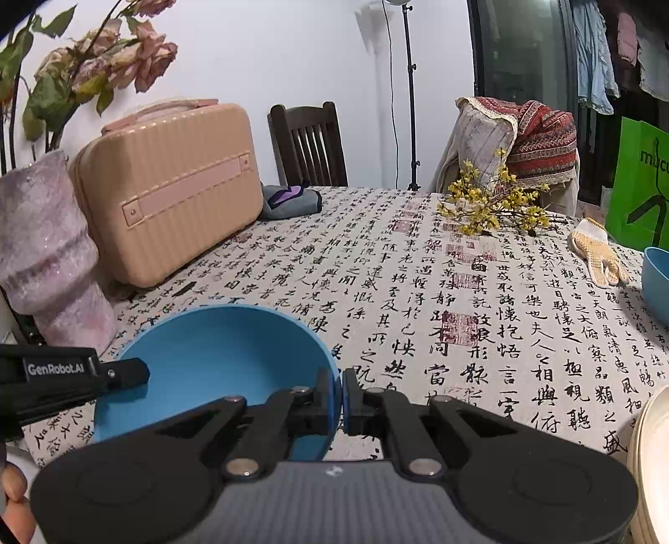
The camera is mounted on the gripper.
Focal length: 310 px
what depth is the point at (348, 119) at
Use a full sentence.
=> In camera coordinates, the point at (348, 119) has a depth of 134.2 centimetres.
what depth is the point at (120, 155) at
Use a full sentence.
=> In camera coordinates, the point at (120, 155) has a depth of 29.7 centimetres.
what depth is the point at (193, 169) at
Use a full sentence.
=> In camera coordinates, the point at (193, 169) has a depth of 41.3 centimetres.
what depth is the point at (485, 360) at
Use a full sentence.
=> In camera coordinates, the point at (485, 360) has a depth of 26.4 centimetres.
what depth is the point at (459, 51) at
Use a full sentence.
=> In camera coordinates, the point at (459, 51) has a depth of 129.2 centimetres.
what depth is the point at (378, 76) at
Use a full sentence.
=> In camera coordinates, the point at (378, 76) has a depth of 148.8 centimetres.
